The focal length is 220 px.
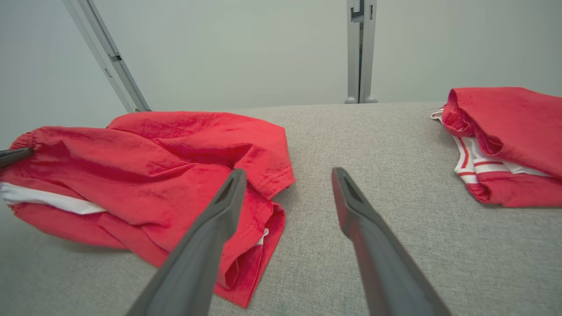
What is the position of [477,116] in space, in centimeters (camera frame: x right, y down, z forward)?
(22.1, -4.5, 23.6)

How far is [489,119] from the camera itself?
231mm

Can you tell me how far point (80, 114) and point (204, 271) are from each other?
1.03 meters

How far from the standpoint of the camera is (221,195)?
9.1cm

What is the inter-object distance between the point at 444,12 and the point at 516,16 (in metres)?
0.17

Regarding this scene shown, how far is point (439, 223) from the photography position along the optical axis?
185mm

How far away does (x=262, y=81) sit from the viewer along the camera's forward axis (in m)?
0.82

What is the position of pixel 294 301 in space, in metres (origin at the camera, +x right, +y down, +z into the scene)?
(0.010, 0.109, 0.162)

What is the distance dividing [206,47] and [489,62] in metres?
0.90

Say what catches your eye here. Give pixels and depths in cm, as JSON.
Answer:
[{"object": "metal post", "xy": [360, 50], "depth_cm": 67.5}, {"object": "garment", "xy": [144, 171], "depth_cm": 24.1}]

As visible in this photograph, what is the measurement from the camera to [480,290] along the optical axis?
0.14 metres

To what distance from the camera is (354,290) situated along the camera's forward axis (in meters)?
0.16

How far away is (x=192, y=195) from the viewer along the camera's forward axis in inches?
8.91

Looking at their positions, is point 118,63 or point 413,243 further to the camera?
point 118,63

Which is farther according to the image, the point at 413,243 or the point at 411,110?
the point at 411,110

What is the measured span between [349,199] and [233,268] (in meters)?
0.14

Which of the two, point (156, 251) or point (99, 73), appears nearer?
point (156, 251)

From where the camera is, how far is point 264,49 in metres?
0.75
